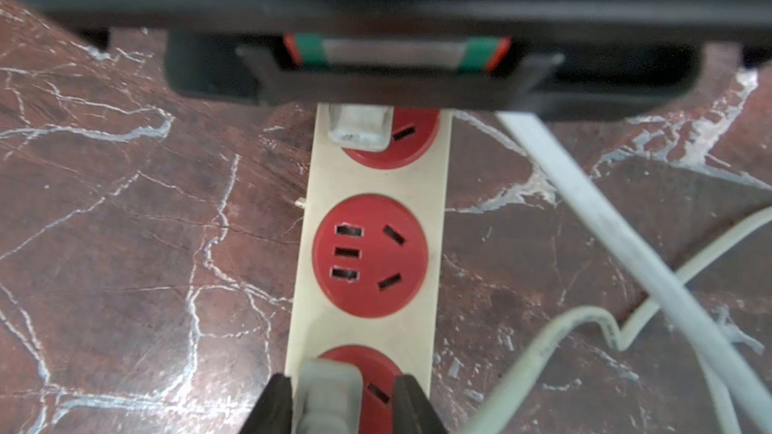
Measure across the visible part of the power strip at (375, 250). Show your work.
Real size ≈ 4.7 cm
Edges: (300, 244), (440, 256)
Apparent size = sqrt((440 - 300)^2 + (256 - 244)^2) = 141 px
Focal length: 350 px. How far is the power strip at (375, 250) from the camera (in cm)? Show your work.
Depth = focal length * real size / apparent size = 350 * 4.7 / 141 = 11.7 cm
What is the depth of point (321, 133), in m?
0.120
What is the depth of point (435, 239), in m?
0.115
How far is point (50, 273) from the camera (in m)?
0.139
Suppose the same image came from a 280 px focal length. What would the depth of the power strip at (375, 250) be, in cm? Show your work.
Depth = focal length * real size / apparent size = 280 * 4.7 / 141 = 9.3 cm
